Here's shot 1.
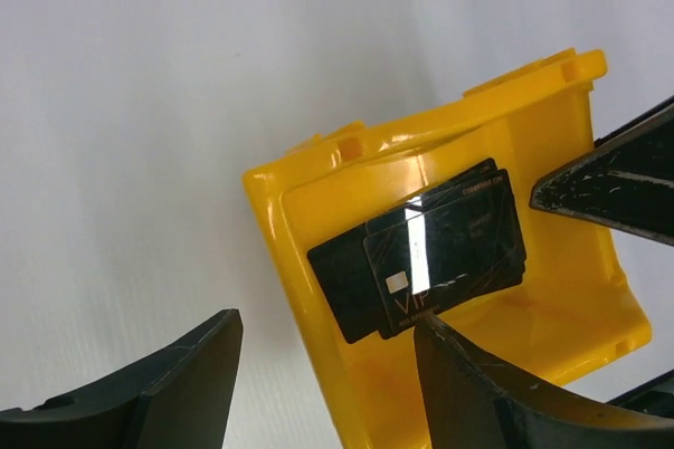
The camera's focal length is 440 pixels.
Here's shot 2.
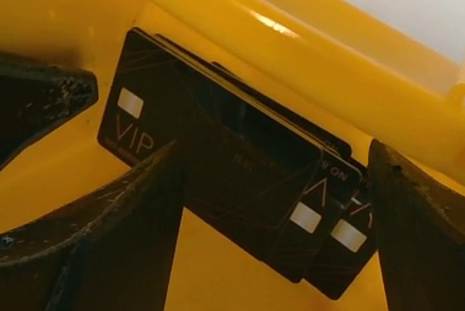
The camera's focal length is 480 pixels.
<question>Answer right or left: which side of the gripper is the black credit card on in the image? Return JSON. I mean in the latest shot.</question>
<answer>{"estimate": "right"}</answer>
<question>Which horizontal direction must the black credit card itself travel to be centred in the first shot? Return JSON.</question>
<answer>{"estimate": "left"}</answer>
